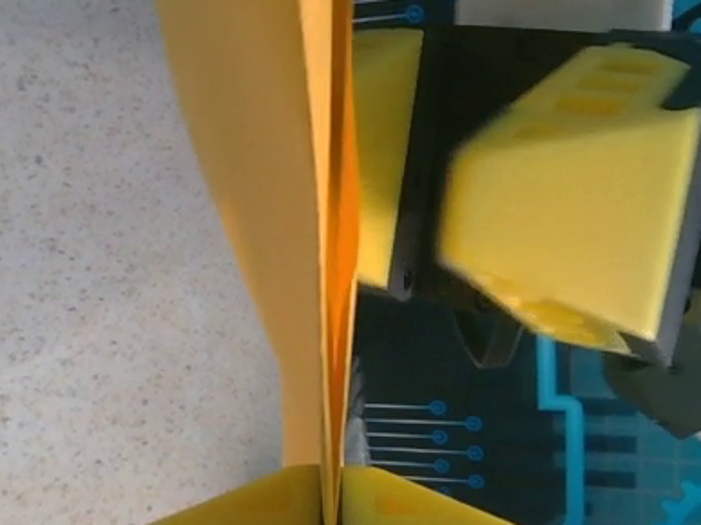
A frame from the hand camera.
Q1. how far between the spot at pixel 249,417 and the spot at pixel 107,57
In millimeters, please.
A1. approximately 274 mm

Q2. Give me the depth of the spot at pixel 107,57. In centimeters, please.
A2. approximately 34.4 cm

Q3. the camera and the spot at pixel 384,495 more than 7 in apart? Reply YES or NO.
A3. NO

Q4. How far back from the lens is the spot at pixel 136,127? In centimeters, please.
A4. approximately 36.9 cm

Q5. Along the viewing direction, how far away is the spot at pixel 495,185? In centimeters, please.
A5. approximately 9.3 cm

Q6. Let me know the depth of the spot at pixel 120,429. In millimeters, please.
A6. approximately 352 mm

